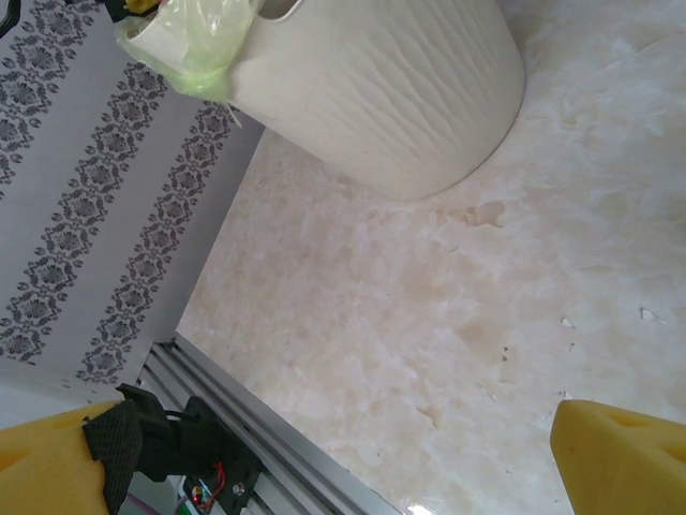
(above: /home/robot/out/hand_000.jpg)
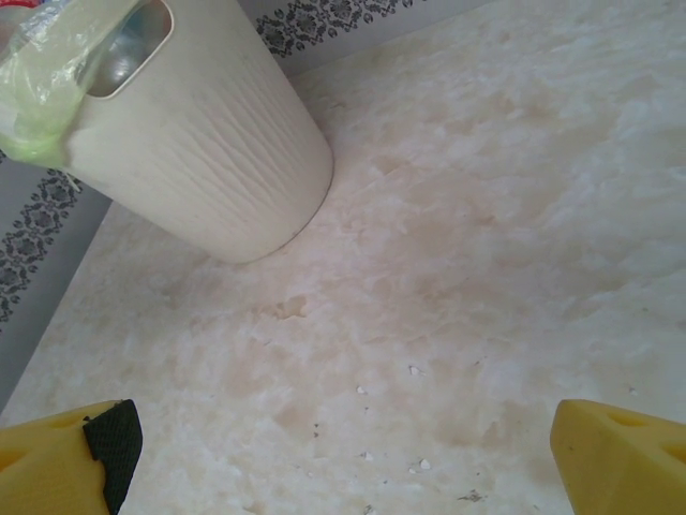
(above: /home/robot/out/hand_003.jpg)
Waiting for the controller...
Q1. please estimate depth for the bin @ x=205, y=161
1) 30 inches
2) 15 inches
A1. 2)

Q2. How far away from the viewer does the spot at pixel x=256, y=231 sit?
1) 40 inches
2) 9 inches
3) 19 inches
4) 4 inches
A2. 3)

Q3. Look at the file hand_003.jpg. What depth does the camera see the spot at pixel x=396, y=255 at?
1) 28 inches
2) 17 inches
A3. 2)

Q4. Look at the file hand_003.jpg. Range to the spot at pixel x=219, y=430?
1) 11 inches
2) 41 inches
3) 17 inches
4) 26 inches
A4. 3)

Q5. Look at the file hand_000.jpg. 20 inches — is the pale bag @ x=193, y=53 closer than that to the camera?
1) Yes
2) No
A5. 1)

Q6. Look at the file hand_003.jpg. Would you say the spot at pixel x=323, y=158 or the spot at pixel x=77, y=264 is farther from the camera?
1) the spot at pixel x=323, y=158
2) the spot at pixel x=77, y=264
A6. 2)

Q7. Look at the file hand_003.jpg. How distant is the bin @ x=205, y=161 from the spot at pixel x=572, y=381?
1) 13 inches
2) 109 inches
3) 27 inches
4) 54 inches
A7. 1)

